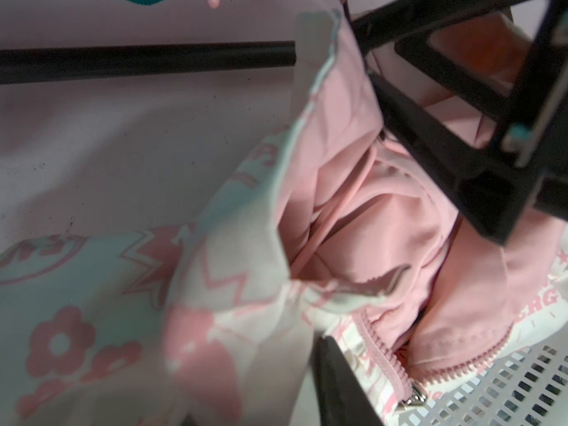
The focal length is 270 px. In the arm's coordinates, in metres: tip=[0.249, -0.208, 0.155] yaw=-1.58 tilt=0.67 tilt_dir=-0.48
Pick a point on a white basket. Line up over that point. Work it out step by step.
White basket: pixel (531, 401)
Where the gripper would land: (219, 280)
Error right in the picture ≈ 0.236 m
Error up in the picture ≈ -0.088 m
Picture right, in the arm's axes = (cos(yaw), sin(yaw)) = (cos(-1.58), sin(-1.58)) = (-0.009, -1.000)
Picture up, in the arm's axes = (-sin(yaw), cos(yaw)) = (1.000, -0.009)
Move = error right · picture right + error up · picture up = 0.236 · (-0.009, -1.000) + (-0.088) · (1.000, -0.009) = (-0.090, -0.235) m
New position = tip + move = (0.249, -0.208) + (-0.090, -0.235) = (0.159, -0.443) m
Length of the move = √((-0.090)² + (-0.235)²) = 0.252 m
Lined up before the move (within 0.02 m)? 0.252 ≥ 0.02, so no
